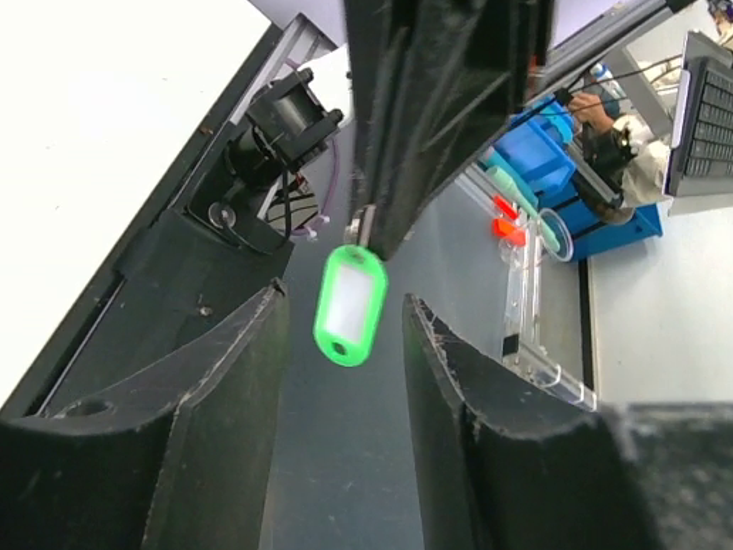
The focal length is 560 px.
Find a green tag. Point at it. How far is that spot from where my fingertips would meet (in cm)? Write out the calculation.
Where the fingertips would meet: pixel (341, 301), depth ≈ 14.9 cm
Green tag: pixel (355, 283), depth ≈ 18.4 cm
Forward = object depth − fingertip depth = 18.4 − 14.9 = 3.5 cm
Right of the fingertips ≈ 0.3 cm
Down from the fingertips ≈ -0.2 cm
Total distance = √(forward² + right² + down²) = √(3.5² + 0.3² + (-0.2)²) = 3.5 cm
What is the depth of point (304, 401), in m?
0.569
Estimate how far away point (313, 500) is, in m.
0.531
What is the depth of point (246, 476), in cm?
10.3
